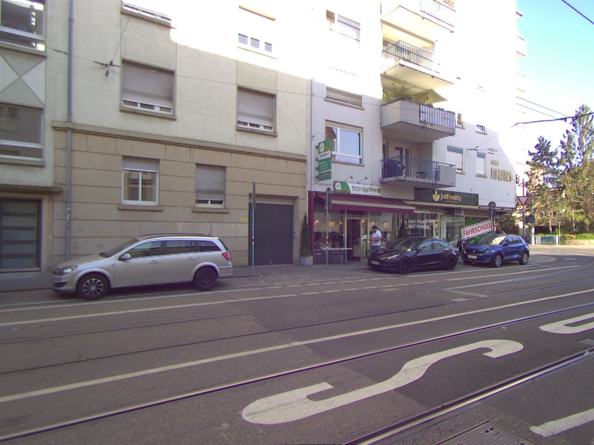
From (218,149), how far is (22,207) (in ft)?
21.3

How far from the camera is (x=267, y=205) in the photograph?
1614cm

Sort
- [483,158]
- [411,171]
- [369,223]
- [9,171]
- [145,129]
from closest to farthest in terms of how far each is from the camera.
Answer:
[9,171] → [145,129] → [369,223] → [411,171] → [483,158]

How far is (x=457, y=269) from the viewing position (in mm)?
14821

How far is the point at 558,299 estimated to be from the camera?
768 cm

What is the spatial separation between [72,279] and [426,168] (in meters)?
18.3

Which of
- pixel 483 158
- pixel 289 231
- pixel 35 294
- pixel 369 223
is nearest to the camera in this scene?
pixel 35 294

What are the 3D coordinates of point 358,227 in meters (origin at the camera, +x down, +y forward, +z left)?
(0.25, 18.87, -3.20)

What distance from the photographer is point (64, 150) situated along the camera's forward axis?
1221 cm

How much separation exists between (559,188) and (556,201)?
6.64 feet

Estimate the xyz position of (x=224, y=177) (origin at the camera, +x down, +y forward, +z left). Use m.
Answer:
(-1.74, 14.82, 2.88)

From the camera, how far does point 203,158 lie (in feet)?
47.2

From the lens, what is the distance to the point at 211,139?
572 inches

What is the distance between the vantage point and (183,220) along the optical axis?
14040 millimetres

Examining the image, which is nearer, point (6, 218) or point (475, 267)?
point (6, 218)

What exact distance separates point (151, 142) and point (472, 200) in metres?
19.0

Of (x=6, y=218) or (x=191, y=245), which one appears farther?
(x=6, y=218)

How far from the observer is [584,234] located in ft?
166

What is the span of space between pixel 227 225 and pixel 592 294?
1192 centimetres

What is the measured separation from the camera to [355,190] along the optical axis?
18.0 meters

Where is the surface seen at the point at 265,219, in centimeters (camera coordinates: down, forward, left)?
(-11, 1606, 137)

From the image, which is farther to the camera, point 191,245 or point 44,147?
point 44,147

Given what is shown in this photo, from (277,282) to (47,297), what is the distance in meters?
5.86
